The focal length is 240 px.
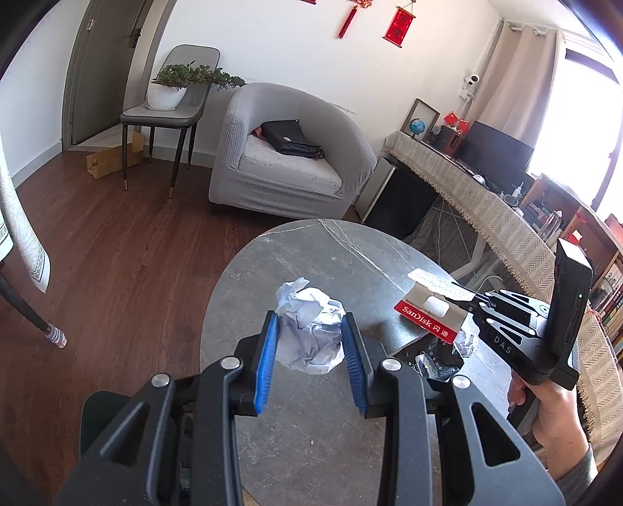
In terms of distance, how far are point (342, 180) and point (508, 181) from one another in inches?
40.57

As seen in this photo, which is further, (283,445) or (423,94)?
(423,94)

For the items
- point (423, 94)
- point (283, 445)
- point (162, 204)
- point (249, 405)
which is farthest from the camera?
point (423, 94)

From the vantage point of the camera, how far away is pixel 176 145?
1322 millimetres

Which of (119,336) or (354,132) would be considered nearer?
(119,336)

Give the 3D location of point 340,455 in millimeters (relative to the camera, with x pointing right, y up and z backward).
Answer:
(24, -153, -137)

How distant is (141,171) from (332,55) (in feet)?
4.575

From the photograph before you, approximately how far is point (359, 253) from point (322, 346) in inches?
9.91

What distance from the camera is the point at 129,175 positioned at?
1092 mm

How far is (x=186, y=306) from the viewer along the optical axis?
721mm

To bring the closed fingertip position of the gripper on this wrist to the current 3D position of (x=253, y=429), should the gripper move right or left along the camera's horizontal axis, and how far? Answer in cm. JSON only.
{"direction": "left", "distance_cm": 3.9}

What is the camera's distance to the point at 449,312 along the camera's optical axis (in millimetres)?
212

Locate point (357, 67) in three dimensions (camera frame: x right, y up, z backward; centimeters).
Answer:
(30.8, 121.7, -114.3)

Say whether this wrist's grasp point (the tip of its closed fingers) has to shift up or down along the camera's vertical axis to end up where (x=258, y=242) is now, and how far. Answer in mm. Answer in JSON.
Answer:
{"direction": "up", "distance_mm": 54}

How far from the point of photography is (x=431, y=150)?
45.49 inches

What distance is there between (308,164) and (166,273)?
0.780m

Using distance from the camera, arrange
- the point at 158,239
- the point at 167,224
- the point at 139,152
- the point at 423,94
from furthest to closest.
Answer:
the point at 423,94, the point at 139,152, the point at 167,224, the point at 158,239

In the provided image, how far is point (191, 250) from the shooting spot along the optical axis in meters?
0.902

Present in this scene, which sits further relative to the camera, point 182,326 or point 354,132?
point 354,132

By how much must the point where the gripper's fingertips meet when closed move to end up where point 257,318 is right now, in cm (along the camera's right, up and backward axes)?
(-4.7, -2.0, -7.8)

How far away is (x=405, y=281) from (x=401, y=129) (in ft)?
5.153

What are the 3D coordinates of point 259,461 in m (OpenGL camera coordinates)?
(-0.034, -0.140, -0.117)

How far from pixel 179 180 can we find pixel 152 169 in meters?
0.259

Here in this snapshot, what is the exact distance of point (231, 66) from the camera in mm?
1039

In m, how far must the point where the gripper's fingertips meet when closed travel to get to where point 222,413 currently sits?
0.082

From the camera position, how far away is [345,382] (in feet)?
0.630

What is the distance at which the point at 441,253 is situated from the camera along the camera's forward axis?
1507 mm
